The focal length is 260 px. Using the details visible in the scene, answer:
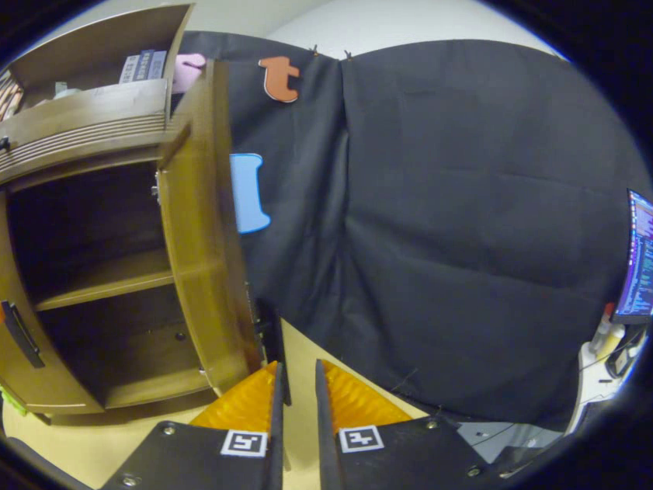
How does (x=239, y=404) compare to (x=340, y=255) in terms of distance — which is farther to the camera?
(x=340, y=255)

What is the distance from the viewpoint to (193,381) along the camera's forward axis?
36.2 cm

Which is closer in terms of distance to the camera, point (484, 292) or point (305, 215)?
point (484, 292)

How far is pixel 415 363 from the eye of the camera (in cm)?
82.6

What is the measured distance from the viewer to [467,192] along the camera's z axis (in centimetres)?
67.6

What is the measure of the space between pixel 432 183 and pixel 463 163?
136 mm

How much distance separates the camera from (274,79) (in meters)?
0.839

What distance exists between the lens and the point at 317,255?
97.1 cm

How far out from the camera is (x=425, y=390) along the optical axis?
2.566ft

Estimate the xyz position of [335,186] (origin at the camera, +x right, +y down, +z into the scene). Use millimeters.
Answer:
(42, -269, 990)

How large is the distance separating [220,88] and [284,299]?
0.872 meters

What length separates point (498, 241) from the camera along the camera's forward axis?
2.033 ft

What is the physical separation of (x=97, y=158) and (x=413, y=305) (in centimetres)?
96.0

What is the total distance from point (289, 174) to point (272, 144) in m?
0.147

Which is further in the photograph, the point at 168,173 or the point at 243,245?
the point at 243,245

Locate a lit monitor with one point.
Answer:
[642, 258]

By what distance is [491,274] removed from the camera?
63.6 centimetres

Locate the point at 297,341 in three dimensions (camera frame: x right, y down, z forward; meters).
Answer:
(-0.077, 0.313, 0.661)
